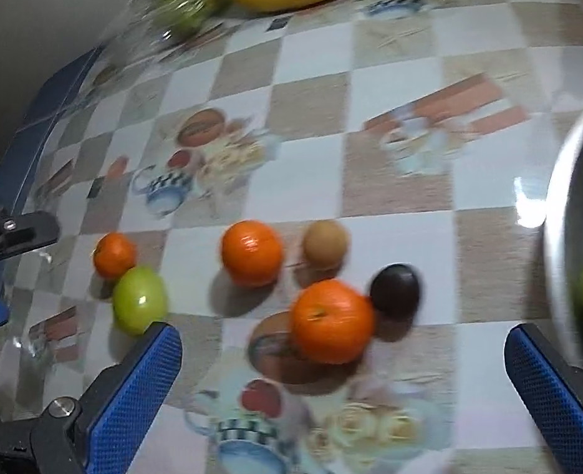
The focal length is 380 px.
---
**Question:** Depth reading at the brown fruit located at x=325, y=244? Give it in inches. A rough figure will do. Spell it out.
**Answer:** eight inches

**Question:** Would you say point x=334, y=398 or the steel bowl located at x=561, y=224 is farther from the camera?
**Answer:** point x=334, y=398

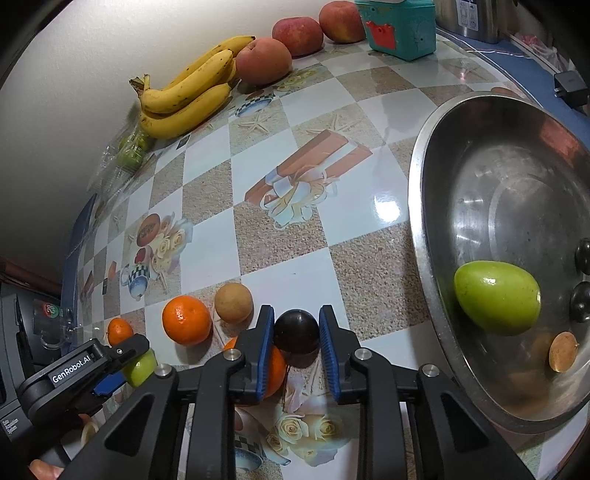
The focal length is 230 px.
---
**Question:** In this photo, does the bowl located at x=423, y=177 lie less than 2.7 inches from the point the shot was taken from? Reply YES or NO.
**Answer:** NO

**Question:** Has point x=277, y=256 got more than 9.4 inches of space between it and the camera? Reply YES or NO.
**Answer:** NO

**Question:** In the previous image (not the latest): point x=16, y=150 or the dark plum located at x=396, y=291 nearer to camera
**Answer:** the dark plum located at x=396, y=291

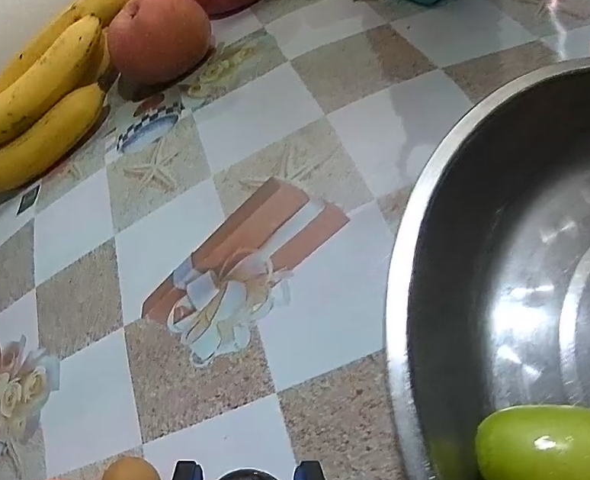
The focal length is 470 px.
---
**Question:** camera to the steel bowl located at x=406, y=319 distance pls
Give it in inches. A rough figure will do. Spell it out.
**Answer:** five inches

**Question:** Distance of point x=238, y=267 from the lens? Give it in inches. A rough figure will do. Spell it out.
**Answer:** eight inches

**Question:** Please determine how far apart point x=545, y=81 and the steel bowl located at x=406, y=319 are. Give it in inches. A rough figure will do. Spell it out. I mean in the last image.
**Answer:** five inches

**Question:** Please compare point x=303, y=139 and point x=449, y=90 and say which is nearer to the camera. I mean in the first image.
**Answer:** point x=449, y=90

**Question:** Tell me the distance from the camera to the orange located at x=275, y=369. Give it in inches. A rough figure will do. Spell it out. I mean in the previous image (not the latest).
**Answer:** four inches

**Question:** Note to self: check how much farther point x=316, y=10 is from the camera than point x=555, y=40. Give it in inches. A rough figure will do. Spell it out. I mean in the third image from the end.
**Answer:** five inches

